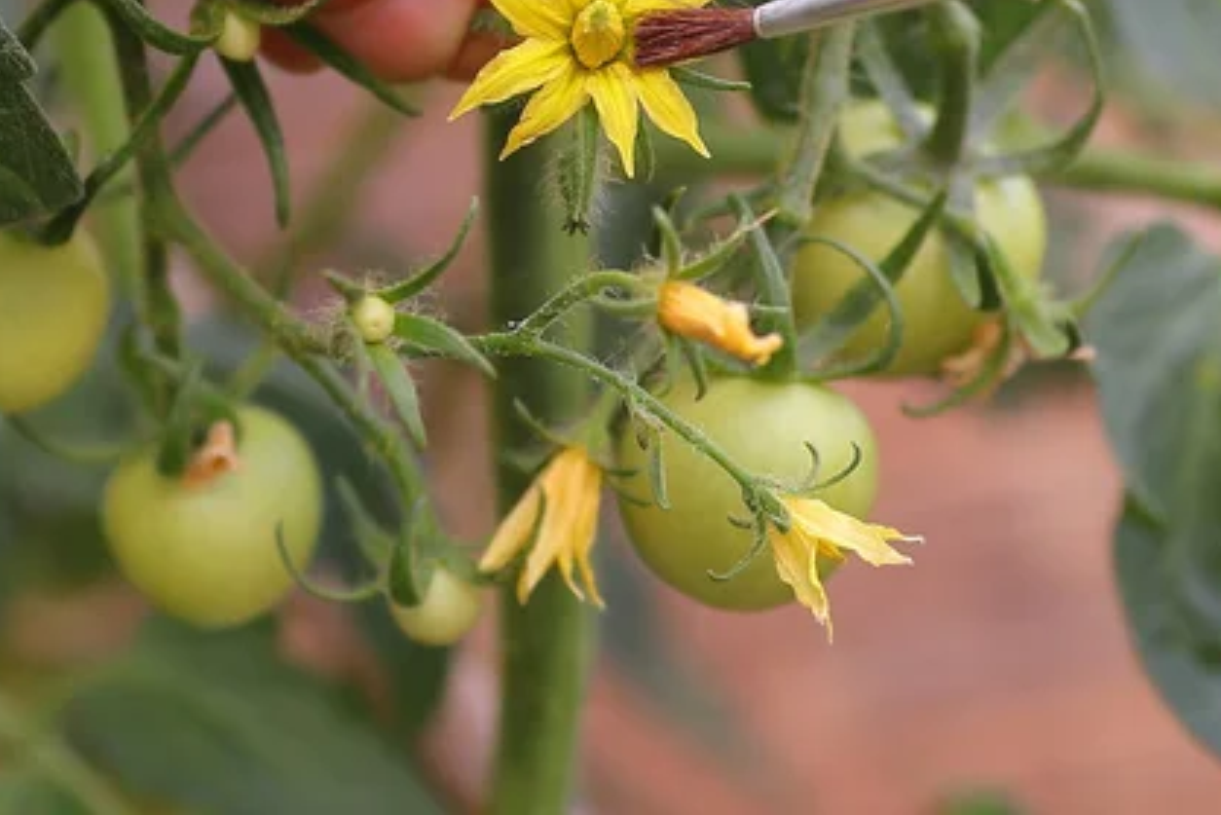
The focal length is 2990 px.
the green leaf at (1204, 460) camera depth (cm)	37.7
the green tomato at (927, 270) z-depth (cm)	30.7
the green tomato at (927, 270) measured width (cm)	2.7
